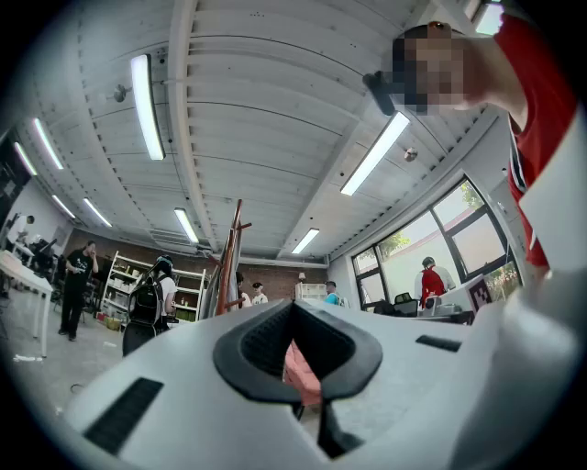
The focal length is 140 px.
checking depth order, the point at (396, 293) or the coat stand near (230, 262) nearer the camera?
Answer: The coat stand near (230, 262).
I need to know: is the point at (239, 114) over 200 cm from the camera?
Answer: No.
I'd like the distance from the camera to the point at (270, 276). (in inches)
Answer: 170.2 in.
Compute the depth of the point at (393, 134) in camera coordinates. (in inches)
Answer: 43.5 in.
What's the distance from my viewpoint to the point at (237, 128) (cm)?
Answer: 134.4 cm.
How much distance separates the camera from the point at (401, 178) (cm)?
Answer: 202.1 cm.
